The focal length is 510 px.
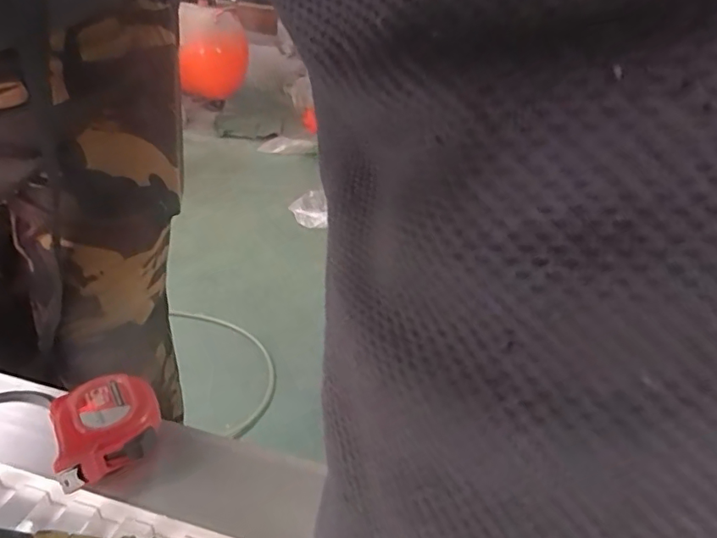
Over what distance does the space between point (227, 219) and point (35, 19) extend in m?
1.473

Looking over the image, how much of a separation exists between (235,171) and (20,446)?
181.0cm

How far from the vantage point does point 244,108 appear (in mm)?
2723

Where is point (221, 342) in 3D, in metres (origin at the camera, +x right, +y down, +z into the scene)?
(-0.333, 0.178, 1.228)

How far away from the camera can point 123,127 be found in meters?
0.433

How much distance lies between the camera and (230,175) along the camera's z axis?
2.029 meters

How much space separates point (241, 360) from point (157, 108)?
834mm

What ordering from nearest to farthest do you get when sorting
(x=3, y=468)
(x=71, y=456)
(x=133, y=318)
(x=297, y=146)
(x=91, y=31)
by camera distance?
(x=71, y=456)
(x=3, y=468)
(x=91, y=31)
(x=133, y=318)
(x=297, y=146)

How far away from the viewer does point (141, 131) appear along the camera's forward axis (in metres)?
0.443

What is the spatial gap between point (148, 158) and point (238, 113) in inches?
92.28

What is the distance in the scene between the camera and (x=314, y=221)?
184.7 cm

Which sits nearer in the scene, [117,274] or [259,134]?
[117,274]

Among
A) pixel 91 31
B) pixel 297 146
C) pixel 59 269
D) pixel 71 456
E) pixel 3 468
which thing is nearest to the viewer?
pixel 71 456

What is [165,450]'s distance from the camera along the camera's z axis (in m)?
0.366

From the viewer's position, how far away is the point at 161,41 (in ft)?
1.409

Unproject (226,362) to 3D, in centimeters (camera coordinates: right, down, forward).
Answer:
(-30.5, 21.4, 116.8)

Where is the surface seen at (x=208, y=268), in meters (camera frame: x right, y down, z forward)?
(-0.467, -0.003, 1.576)

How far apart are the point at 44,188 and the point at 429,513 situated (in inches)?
18.57

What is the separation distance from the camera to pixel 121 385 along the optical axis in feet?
1.198

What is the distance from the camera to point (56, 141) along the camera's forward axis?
407 mm

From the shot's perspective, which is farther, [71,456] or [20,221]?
[20,221]

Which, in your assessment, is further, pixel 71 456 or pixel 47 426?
pixel 47 426

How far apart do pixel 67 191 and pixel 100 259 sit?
0.240 ft
